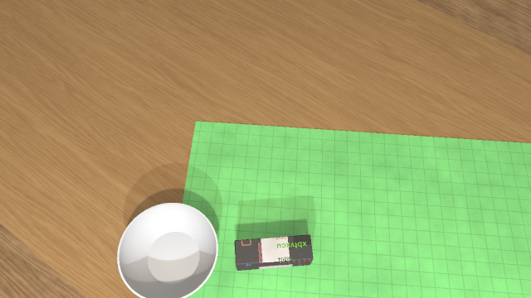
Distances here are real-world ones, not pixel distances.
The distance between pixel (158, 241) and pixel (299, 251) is 0.167 m.
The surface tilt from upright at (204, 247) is 42°.
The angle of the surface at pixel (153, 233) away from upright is 43°.
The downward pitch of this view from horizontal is 64°.
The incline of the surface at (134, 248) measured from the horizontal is 53°.
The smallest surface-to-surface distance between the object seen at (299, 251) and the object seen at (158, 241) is 0.018 m.
